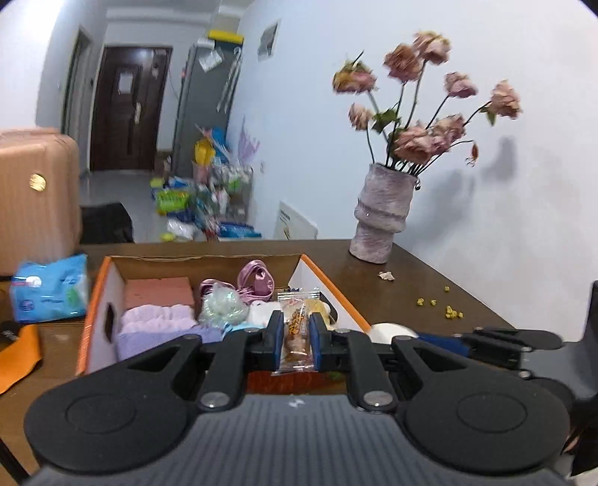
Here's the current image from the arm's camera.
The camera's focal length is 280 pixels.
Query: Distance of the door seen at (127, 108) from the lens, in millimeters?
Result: 3288
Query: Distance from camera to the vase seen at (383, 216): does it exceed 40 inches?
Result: No.
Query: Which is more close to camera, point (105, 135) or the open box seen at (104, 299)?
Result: open box seen at (104, 299)
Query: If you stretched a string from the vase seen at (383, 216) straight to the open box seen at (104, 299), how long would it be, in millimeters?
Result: 569
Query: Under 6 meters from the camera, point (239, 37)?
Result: Yes.
